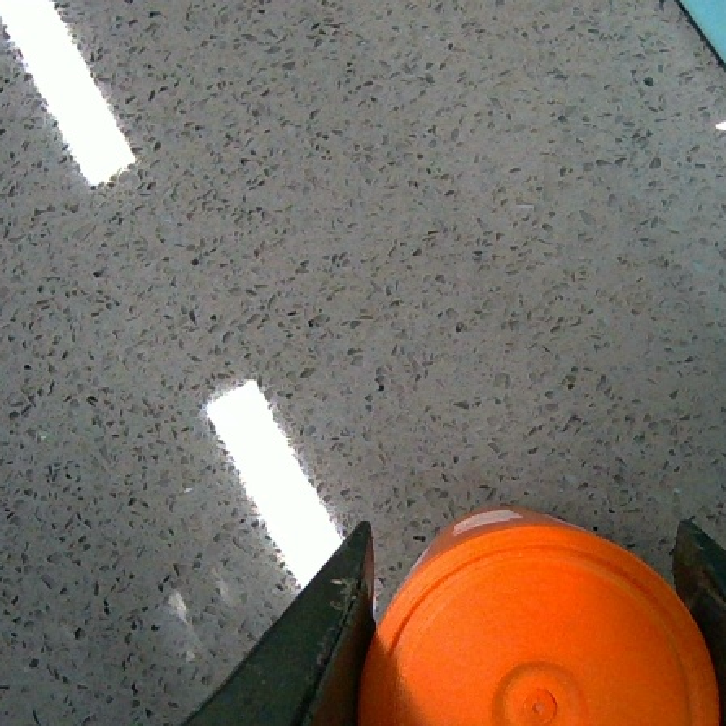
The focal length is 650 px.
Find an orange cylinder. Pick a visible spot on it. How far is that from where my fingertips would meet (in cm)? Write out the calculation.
Where the fingertips would meet: pixel (506, 544), depth ≈ 10.0 cm
Orange cylinder: pixel (541, 668), depth ≈ 7.7 cm
Ahead = object depth - fingertip depth = 7.7 - 10.0 = -2.3 cm
Right of the fingertips ≈ 0.2 cm
Down from the fingertips ≈ 1.0 cm
Distance = √(ahead² + right² + down²) = √((-2.3)² + 0.2² + 1.0²) = 2.5 cm
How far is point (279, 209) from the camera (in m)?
0.18
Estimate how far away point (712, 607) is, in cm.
8.2
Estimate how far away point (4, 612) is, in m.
0.16
